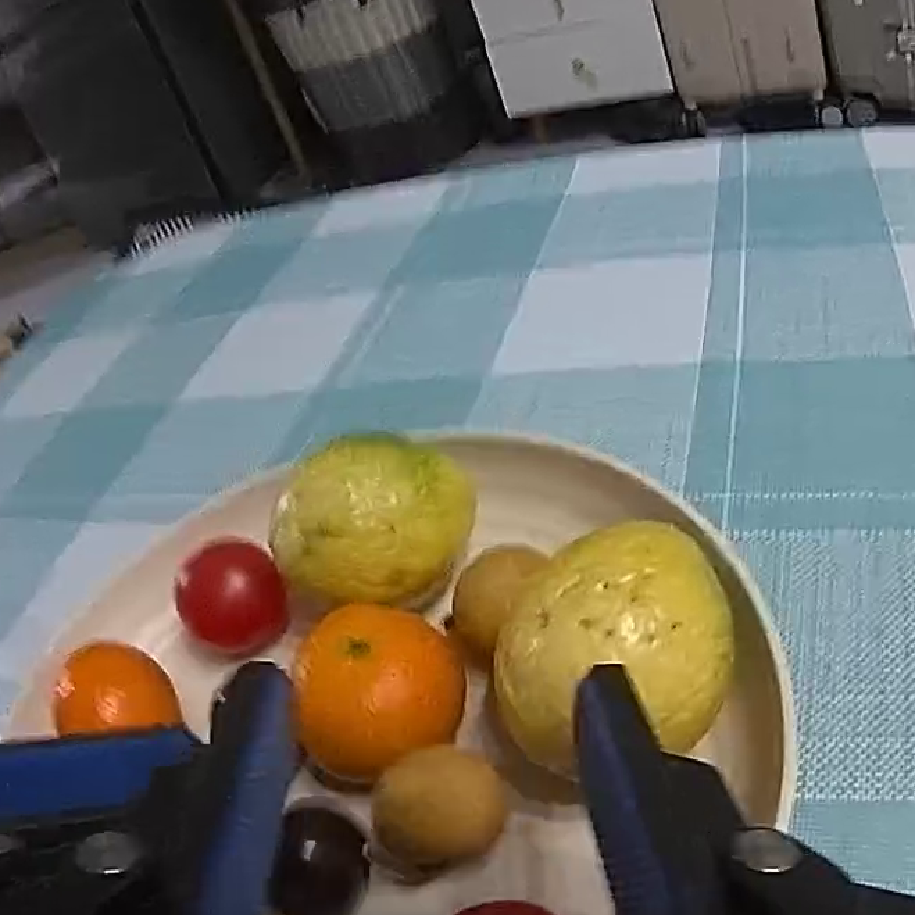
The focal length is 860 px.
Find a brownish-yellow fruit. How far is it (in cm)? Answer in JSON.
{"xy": [497, 572], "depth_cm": 20.1}
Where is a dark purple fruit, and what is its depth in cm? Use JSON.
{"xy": [320, 872], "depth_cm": 15.9}
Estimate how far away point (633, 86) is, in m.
1.562
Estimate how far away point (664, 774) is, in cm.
9.6
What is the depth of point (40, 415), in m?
0.445
